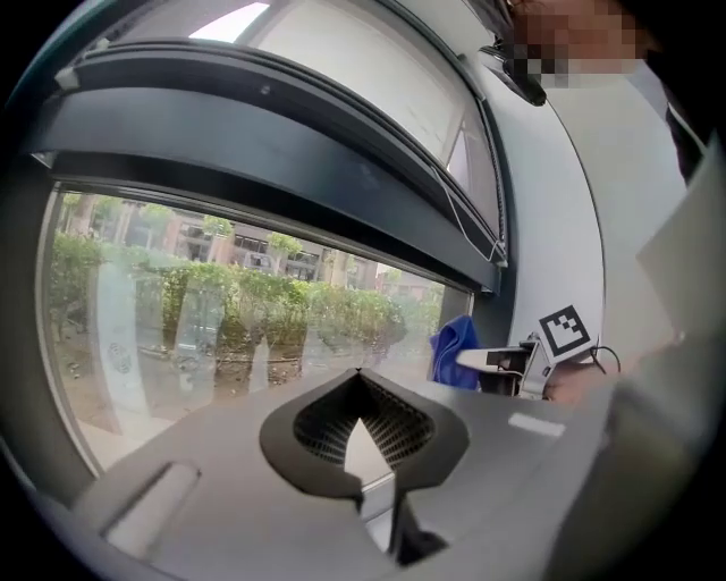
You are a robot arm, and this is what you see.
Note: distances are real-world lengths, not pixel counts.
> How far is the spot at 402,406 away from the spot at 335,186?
approx 0.155 m
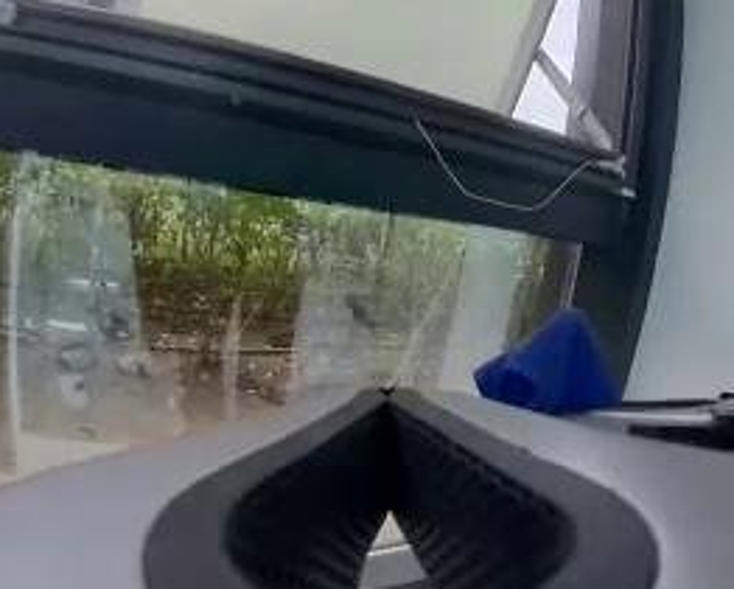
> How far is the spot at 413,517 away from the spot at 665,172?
approx 0.669 m
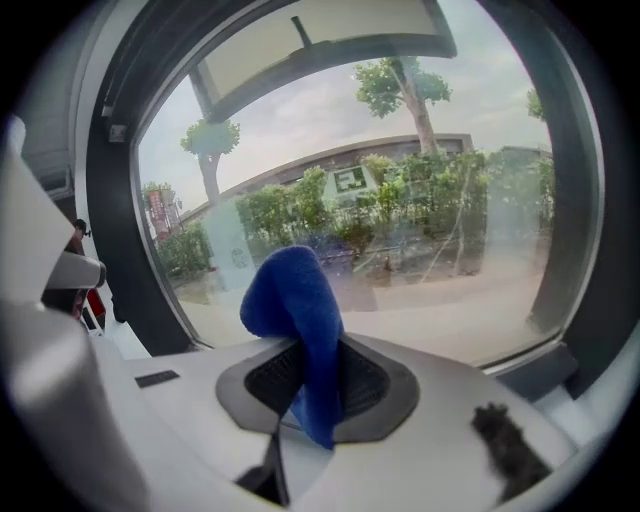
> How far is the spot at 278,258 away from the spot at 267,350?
approx 0.058 m
